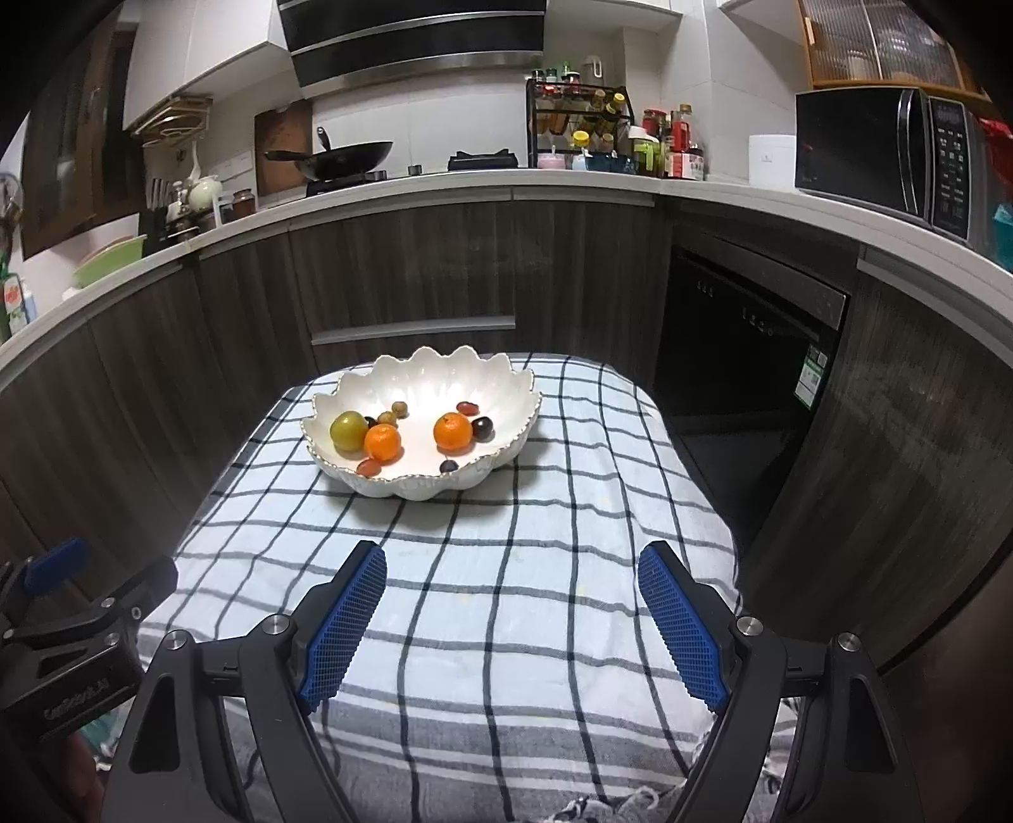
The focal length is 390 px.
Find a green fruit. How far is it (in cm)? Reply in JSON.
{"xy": [349, 427], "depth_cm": 42.7}
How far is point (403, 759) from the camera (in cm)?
19.1
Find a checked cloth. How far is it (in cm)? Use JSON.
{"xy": [511, 684], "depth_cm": 23.8}
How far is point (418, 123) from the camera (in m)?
1.059
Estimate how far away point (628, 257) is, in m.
0.895
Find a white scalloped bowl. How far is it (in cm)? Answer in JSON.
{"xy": [430, 381], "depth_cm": 55.1}
